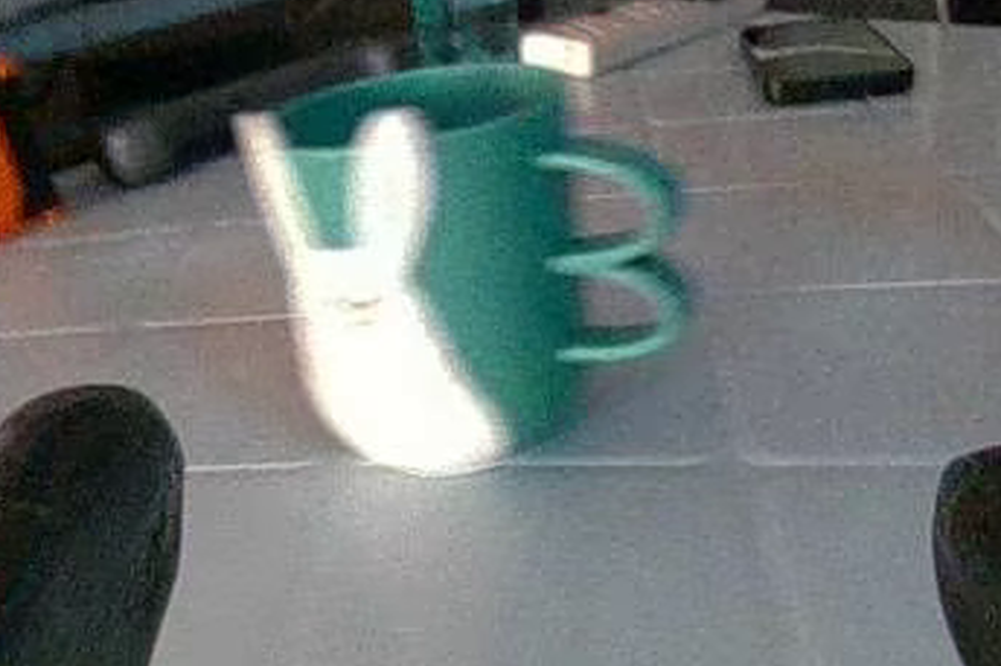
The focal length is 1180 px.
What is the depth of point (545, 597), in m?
0.251
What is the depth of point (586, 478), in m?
0.290
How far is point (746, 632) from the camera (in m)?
0.232
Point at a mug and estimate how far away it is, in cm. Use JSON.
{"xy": [408, 190], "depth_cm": 25.2}
